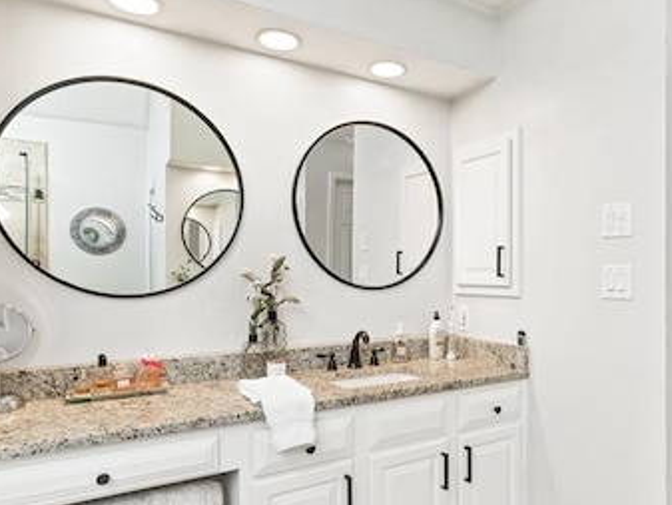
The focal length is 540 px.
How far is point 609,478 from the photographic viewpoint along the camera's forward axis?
1910mm

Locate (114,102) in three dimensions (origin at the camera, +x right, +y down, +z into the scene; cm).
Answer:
(-81, -56, 232)

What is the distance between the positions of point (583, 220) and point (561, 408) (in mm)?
808

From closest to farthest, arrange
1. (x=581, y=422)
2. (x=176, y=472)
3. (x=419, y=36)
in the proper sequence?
(x=176, y=472) → (x=581, y=422) → (x=419, y=36)

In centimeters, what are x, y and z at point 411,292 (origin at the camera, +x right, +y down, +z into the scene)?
(41, 21, 279)

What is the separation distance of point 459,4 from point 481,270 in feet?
4.11

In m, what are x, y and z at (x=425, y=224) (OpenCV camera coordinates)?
(0.50, -0.14, 2.85)

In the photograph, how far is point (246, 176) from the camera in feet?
8.15

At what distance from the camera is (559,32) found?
225 centimetres

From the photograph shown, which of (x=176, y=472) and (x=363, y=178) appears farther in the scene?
(x=363, y=178)

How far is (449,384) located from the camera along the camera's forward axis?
213cm

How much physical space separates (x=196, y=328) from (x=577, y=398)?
5.29 ft

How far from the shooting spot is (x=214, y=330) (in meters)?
2.39

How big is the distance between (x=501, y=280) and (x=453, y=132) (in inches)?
36.0

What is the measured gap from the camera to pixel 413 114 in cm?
288

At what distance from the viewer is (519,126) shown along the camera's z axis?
246cm

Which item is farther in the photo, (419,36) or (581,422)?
(419,36)

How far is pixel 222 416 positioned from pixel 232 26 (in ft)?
4.93

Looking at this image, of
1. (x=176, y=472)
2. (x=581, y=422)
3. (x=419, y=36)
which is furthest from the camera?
(x=419, y=36)

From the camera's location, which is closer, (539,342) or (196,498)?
(196,498)

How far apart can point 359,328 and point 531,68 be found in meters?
1.47

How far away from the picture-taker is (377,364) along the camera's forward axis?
2601mm

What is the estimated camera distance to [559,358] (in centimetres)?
217
